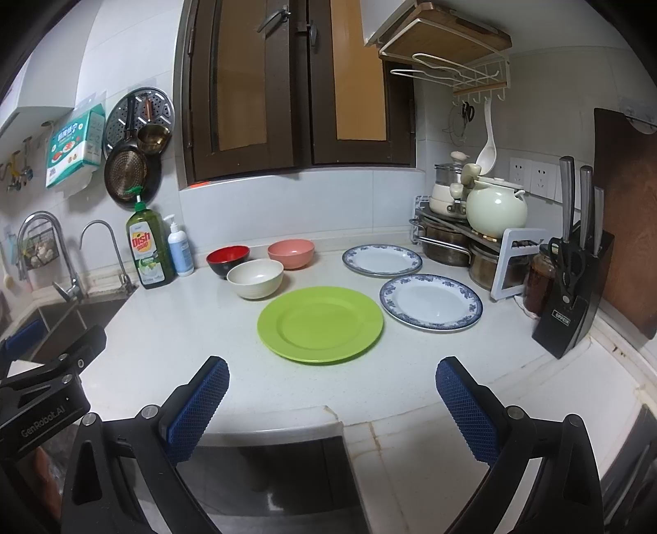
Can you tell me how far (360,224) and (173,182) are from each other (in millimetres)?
576

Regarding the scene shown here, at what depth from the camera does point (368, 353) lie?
37.0 cm

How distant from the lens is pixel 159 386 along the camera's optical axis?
29.6 centimetres

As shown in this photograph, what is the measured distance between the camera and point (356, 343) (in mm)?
373

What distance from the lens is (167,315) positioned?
47.0 cm

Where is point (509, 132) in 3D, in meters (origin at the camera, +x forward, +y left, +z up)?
(0.461, -0.474, 0.402)

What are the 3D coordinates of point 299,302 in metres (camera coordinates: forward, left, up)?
(0.481, 0.063, -0.038)

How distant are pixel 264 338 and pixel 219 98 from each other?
2.270 feet

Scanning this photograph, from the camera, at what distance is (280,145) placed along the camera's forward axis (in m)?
0.573

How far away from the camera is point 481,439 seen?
0.202ft

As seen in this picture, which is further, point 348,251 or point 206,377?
point 348,251

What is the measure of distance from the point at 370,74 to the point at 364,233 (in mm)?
537

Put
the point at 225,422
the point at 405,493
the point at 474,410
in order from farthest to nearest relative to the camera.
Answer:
the point at 225,422
the point at 405,493
the point at 474,410

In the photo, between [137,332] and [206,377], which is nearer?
[206,377]

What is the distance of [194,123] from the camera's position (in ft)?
1.820

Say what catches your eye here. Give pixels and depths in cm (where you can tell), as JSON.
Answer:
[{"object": "green plate", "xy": [320, 324], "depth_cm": 43.0}, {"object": "pink bowl", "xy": [291, 253]}, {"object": "cream bowl", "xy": [255, 278]}, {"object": "pot rack", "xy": [515, 265], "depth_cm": 45.1}, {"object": "white counter", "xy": [172, 328], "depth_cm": 42.7}, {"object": "red-and-black bowl", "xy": [228, 259]}]

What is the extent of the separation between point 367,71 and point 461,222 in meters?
0.560

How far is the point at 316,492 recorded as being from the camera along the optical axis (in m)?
0.252
